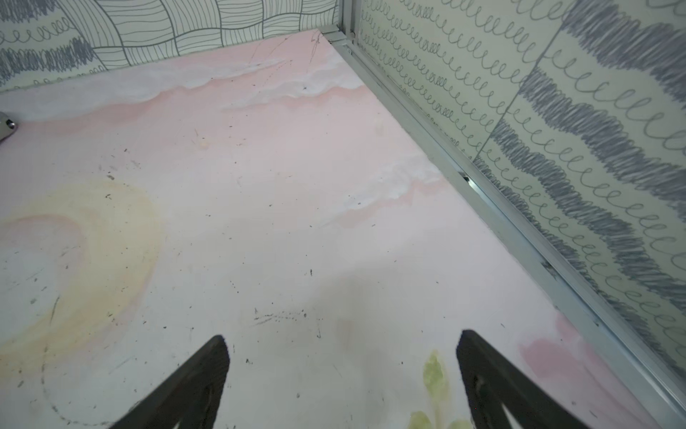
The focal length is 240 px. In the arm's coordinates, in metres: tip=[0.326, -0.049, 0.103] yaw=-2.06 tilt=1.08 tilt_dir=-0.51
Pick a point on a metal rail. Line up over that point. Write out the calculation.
Metal rail: at (482, 186)
Where the gripper would land: (336, 367)
Gap right in the picture ≈ 0.174 m
Gap up in the picture ≈ 0.179 m
Picture right, in the arm's axes = (cos(yaw), sin(yaw)) = (cos(-2.06), sin(-2.06)) = (-0.470, -0.883)
Picture up, in the arm's axes = (-sin(yaw), cos(yaw)) = (0.883, -0.470)
Move = gap right · picture right + gap up · picture up = 0.174 · (-0.470, -0.883) + 0.179 · (0.883, -0.470) = (0.076, -0.238) m
New position = tip + move = (0.326, -0.049) + (0.076, -0.238) = (0.402, -0.287) m
Distance to move = √(0.076² + (-0.238)²) = 0.250 m
Lined up already (within 0.02 m)? 0.250 ≥ 0.02, so no
